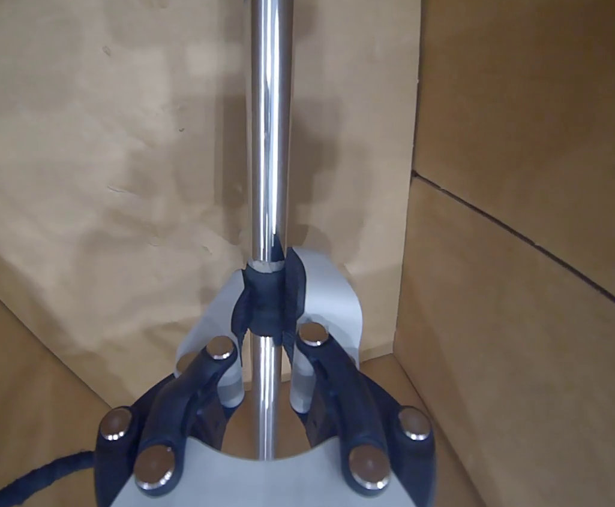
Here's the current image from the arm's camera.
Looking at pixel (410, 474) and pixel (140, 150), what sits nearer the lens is pixel (410, 474).
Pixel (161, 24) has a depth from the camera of 0.093 m.
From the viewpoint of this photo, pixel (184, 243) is 0.142 m away.
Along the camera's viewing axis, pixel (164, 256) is 0.141 m out.
